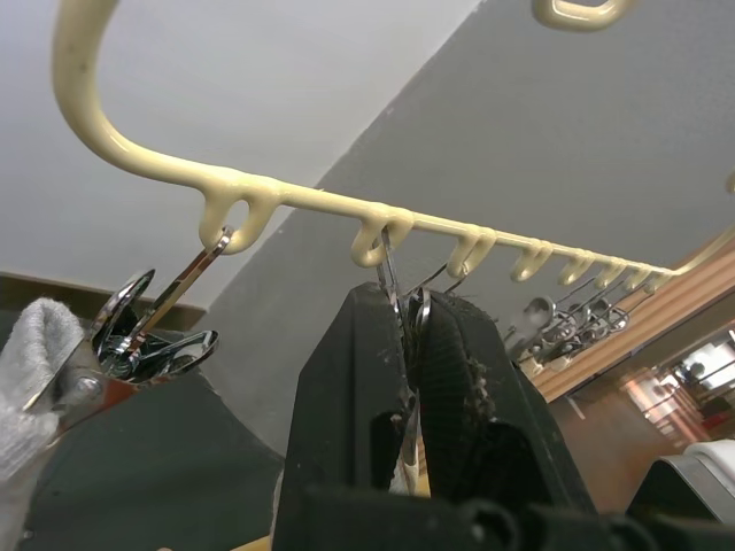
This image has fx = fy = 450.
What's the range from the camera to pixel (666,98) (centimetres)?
That's 64.4 centimetres.
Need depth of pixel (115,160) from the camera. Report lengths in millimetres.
Around 81 millimetres.
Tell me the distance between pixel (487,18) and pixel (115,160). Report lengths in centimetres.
approx 87.4 centimetres
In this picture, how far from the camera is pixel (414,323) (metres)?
0.089 metres.
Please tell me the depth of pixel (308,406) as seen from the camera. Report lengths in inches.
It's roughly 2.6 inches from the lens.
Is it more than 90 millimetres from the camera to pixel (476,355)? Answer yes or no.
No.
